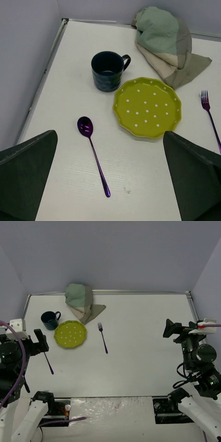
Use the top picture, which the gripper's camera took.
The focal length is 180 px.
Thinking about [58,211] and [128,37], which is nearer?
[58,211]

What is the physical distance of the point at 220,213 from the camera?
6.9 centimetres

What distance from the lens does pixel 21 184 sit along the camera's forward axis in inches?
3.81

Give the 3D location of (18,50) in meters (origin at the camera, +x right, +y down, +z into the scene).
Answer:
(-0.244, -0.160, 0.485)

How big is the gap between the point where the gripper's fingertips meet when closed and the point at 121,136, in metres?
0.334

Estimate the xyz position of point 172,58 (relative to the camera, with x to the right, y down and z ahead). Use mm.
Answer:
(188, -158, 539)

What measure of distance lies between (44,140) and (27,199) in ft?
0.126

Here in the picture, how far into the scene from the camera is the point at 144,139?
0.474 meters

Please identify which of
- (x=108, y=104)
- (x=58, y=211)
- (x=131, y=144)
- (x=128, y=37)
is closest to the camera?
(x=58, y=211)

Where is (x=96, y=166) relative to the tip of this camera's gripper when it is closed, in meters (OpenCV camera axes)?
(-0.035, 0.120, 0.293)

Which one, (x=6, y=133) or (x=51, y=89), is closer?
(x=6, y=133)

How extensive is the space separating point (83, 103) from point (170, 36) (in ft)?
1.140

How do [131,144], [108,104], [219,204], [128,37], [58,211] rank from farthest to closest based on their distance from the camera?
[128,37] > [108,104] > [131,144] > [58,211] > [219,204]

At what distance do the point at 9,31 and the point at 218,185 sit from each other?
0.518 m

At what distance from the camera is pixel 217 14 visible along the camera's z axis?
61.9 centimetres

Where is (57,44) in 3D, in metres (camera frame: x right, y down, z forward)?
(-0.182, -0.229, 0.630)

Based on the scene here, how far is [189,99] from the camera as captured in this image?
20.88 inches

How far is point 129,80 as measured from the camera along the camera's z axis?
55.9 cm

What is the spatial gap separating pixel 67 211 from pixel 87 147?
150 millimetres

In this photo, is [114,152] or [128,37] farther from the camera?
[128,37]

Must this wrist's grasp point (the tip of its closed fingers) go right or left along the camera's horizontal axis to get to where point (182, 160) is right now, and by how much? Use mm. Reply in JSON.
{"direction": "right", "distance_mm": 43}

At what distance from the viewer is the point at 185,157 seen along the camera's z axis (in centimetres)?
10.0

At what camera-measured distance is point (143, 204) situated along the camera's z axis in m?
0.405

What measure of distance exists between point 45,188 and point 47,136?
0.349 meters

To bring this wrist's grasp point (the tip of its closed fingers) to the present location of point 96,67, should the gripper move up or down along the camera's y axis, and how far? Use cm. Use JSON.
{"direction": "up", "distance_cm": 14.3}

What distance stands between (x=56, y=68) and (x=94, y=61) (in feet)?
0.492

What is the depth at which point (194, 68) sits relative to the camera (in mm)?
569
